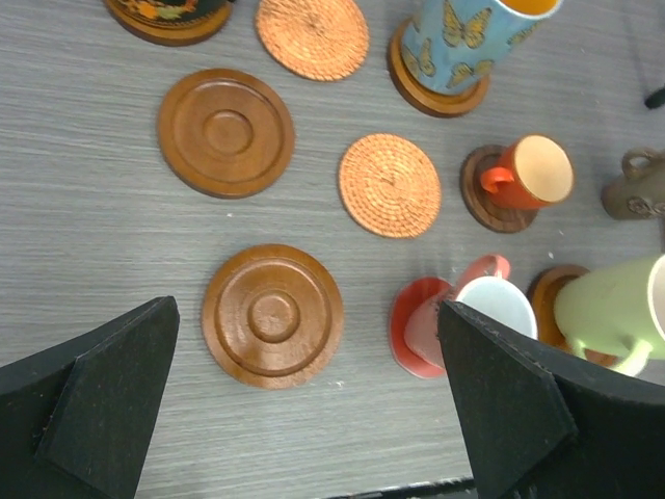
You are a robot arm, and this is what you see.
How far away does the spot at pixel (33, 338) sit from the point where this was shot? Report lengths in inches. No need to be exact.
It's about 12 inches away.
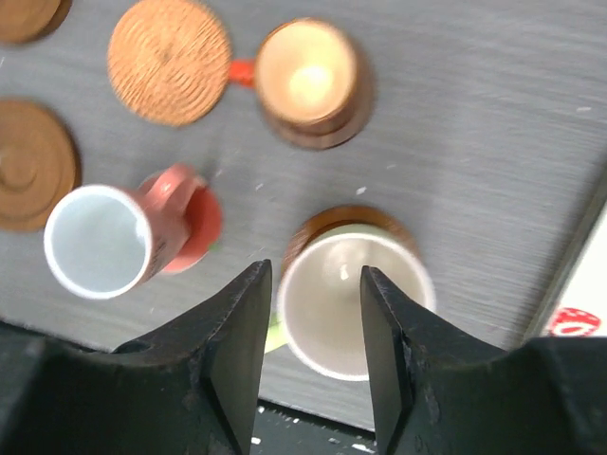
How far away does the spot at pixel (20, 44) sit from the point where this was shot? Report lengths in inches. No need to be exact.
It's about 13 inches away.
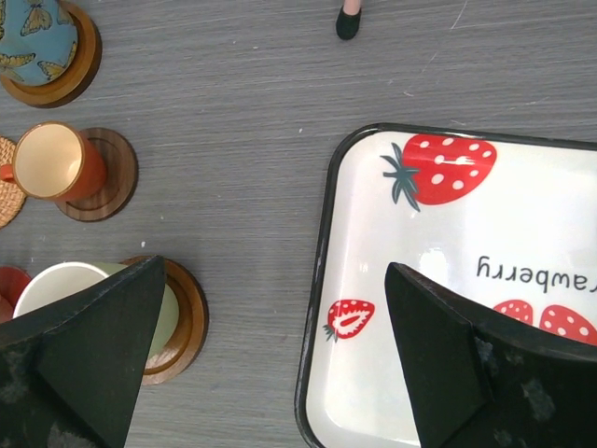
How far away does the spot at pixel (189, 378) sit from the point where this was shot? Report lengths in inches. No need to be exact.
It's about 13 inches away.
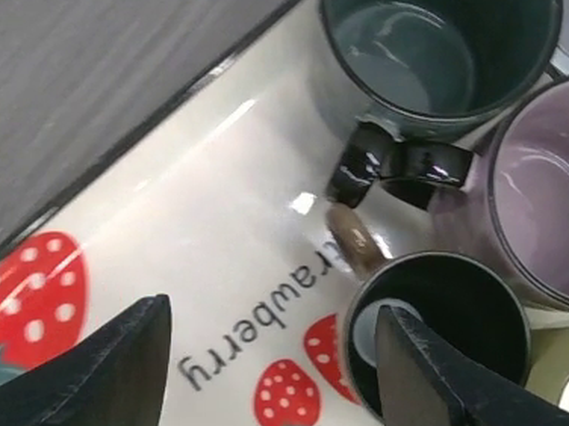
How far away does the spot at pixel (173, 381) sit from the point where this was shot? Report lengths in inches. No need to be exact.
It's about 12 inches away.
